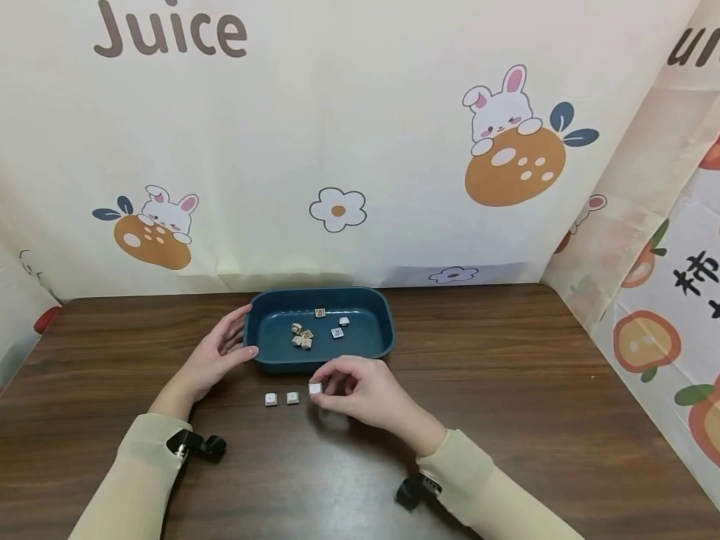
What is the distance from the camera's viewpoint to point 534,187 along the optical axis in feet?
1.807

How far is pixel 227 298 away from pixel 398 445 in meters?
0.425

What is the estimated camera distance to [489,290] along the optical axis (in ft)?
2.491

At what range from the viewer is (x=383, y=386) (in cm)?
44.0

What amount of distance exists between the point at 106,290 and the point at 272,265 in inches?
13.40

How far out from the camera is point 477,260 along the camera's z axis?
2.148 feet

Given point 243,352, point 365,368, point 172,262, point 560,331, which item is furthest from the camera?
point 560,331

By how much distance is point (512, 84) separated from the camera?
44.2 cm

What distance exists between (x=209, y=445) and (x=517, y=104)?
0.626m

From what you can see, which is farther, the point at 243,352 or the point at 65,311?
the point at 65,311

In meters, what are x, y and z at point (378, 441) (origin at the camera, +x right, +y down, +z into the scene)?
(0.025, 0.272, 0.504)

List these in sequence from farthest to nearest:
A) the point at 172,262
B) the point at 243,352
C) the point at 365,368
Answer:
the point at 172,262
the point at 243,352
the point at 365,368

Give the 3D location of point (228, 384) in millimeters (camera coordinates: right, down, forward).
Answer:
(-211, 206, 541)

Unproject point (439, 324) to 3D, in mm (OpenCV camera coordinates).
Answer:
(146, 113, 670)

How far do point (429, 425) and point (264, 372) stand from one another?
28.0cm

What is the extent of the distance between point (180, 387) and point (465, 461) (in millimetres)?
371

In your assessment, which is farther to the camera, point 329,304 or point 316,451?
point 329,304

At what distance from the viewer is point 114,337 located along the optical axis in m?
0.585

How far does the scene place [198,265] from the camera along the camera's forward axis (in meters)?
0.598

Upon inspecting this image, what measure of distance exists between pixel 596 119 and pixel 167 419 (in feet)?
2.305

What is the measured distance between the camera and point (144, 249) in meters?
0.567

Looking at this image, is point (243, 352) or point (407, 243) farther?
point (407, 243)

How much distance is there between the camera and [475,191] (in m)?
0.543
